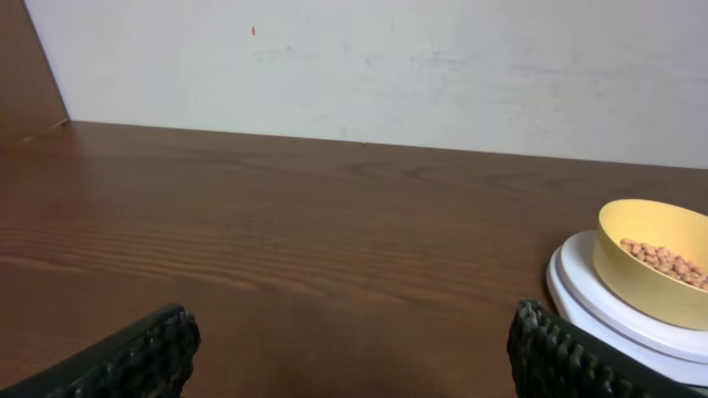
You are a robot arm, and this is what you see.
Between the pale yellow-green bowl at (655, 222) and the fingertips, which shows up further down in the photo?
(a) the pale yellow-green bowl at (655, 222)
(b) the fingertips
(b) the fingertips
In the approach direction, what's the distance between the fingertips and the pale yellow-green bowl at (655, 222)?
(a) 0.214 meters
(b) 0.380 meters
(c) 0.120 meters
(a) 0.214 meters
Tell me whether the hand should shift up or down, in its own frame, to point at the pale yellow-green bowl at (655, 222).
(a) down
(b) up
(a) down
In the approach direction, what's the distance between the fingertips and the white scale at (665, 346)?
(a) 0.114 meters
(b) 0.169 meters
(a) 0.114 meters
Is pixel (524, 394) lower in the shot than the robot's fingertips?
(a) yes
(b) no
(a) yes
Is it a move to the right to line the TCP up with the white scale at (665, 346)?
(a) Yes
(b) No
(a) Yes
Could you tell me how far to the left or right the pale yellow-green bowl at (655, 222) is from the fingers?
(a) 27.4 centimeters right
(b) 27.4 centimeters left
(a) 27.4 centimeters right
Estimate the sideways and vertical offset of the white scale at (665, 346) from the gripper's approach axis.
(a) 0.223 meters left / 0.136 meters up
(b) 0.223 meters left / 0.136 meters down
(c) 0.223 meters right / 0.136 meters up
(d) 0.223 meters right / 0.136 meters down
(d) 0.223 meters right / 0.136 meters down
